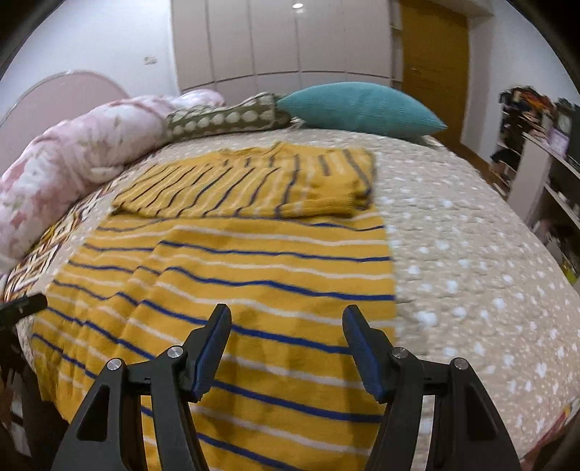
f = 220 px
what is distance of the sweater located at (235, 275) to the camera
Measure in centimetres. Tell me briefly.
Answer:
18.1 cm from the camera.
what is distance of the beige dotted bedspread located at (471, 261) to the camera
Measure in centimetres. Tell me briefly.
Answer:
17.8 cm from the camera.
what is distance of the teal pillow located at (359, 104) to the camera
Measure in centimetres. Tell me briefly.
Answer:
43.6 cm from the camera.
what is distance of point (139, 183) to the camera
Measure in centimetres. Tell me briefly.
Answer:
33.0 cm from the camera.
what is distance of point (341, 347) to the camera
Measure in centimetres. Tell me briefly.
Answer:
13.0 cm from the camera.
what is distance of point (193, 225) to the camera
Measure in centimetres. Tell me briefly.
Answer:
22.4 cm from the camera.
